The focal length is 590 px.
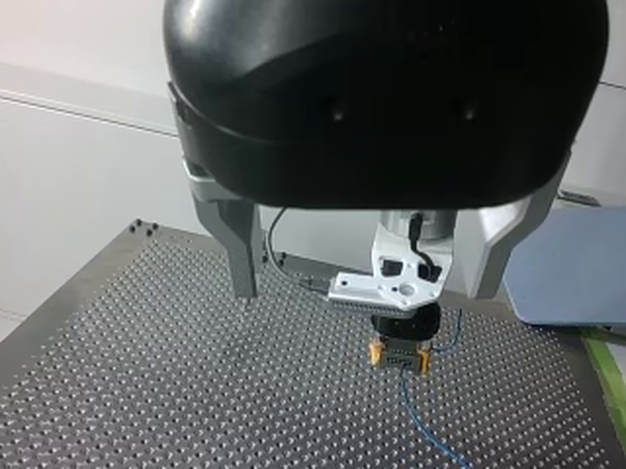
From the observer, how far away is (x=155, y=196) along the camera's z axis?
1.448 m

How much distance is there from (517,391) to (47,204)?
3.951ft

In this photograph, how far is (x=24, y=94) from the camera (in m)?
1.383

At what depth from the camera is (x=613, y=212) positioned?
3.923ft

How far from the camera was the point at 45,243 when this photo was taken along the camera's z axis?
156.4cm

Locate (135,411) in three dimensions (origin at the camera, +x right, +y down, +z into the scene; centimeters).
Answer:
(-19.9, 19.9, 66.6)

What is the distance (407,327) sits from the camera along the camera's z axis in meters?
0.613

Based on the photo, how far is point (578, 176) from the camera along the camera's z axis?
132.7 centimetres

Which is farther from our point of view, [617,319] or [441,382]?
[617,319]

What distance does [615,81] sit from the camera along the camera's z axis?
48.43 inches

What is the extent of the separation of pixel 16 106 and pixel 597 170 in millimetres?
1325

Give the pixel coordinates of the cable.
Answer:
(421,428)

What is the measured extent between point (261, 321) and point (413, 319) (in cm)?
32.1

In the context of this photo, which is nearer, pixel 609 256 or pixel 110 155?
pixel 609 256

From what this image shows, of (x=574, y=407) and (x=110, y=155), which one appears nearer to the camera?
(x=574, y=407)

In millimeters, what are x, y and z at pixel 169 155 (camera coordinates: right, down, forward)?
(-336, -185, 1403)

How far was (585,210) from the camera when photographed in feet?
3.953

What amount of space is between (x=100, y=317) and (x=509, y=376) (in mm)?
585
